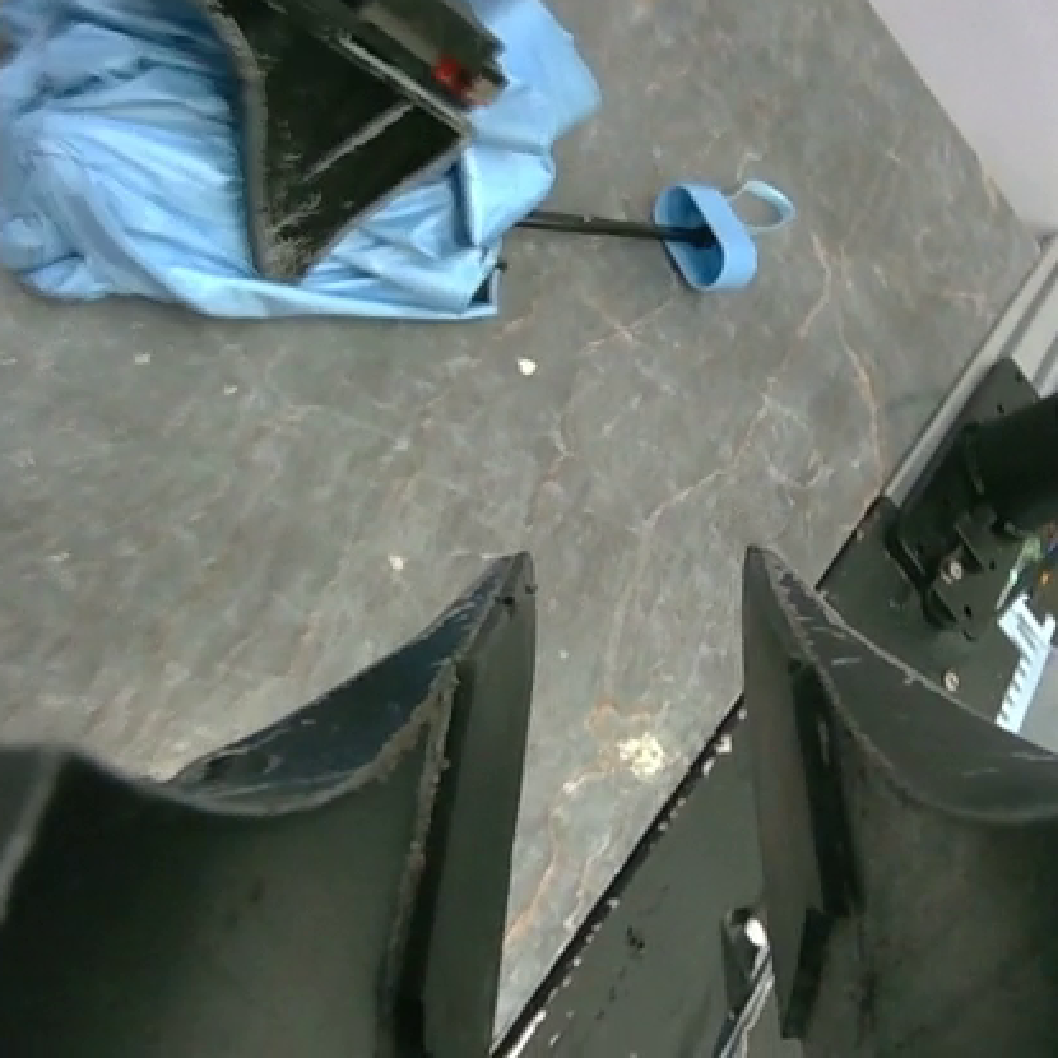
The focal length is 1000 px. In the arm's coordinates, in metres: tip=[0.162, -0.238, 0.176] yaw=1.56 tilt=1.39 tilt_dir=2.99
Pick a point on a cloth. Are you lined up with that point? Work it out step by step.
Cloth: at (110, 121)
Where the gripper would land if it went straight down: (271, 758)
Error right in the picture ≈ -0.083 m
Error up in the picture ≈ 0.139 m
Picture right, in the arm's axes = (cos(yaw), sin(yaw)) = (cos(1.56), sin(1.56)) = (0.011, 1.000)
Picture up, in the arm's axes = (-sin(yaw), cos(yaw)) = (-1.000, 0.011)
Move = error right × picture right + error up × picture up = -0.083 × (0.011, 1.000) + 0.139 × (-1.000, 0.011) = (-0.140, -0.081) m
Goal = tip + move = (0.162, -0.238) + (-0.140, -0.081) = (0.022, -0.319) m
Length of the move = √((-0.140)² + (-0.081)²) = 0.162 m
Lined up (within 0.02 m)? 0.162 ≥ 0.02, so no
